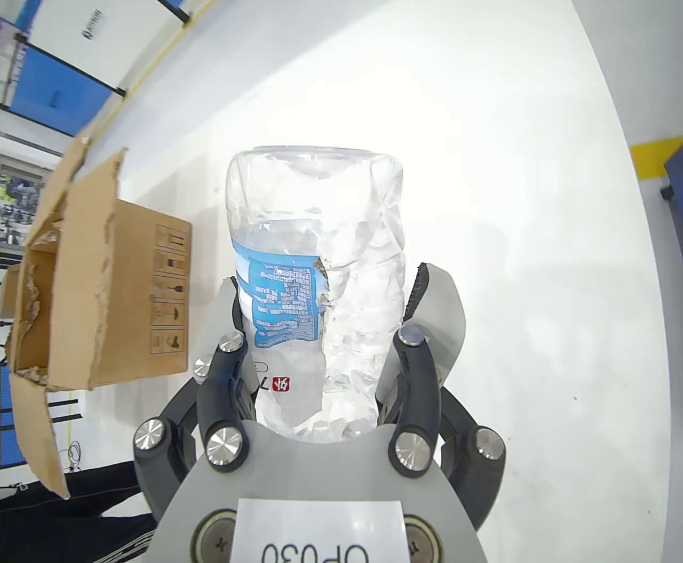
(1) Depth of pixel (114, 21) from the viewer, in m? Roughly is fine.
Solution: The depth is 2.1 m.
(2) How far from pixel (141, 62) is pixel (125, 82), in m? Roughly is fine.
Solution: Looks like 0.4 m.
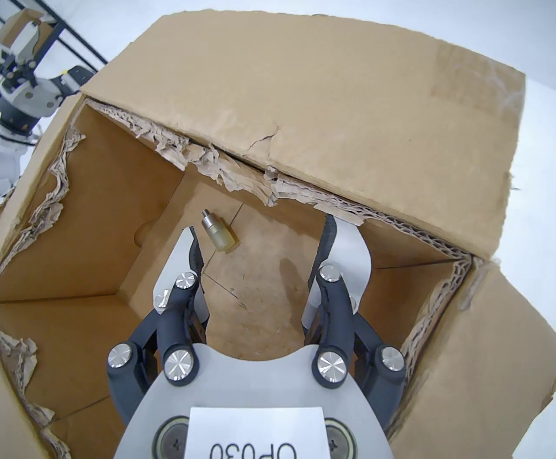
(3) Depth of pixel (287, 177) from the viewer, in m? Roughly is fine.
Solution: The depth is 0.1 m.
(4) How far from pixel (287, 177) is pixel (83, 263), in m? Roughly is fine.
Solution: Looks like 0.3 m.
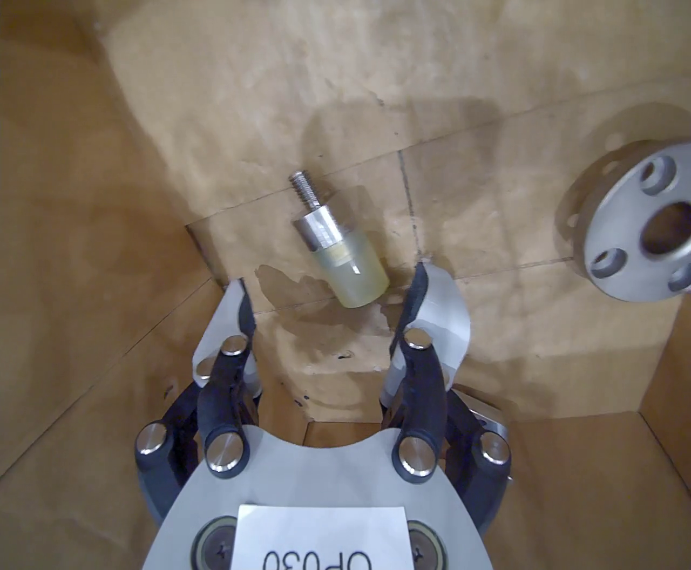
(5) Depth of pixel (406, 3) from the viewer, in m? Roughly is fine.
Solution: The depth is 0.3 m.
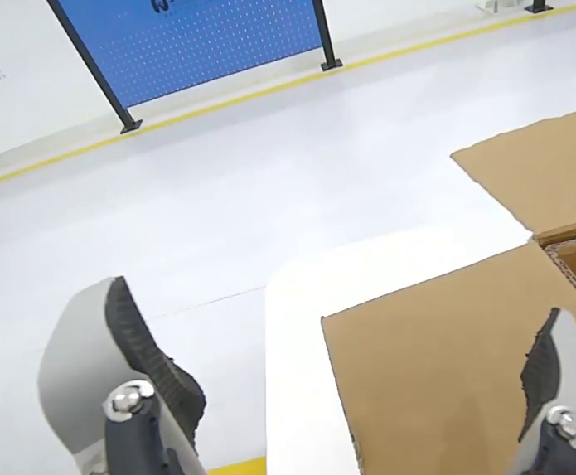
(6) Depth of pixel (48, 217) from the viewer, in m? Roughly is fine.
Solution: The depth is 2.2 m.
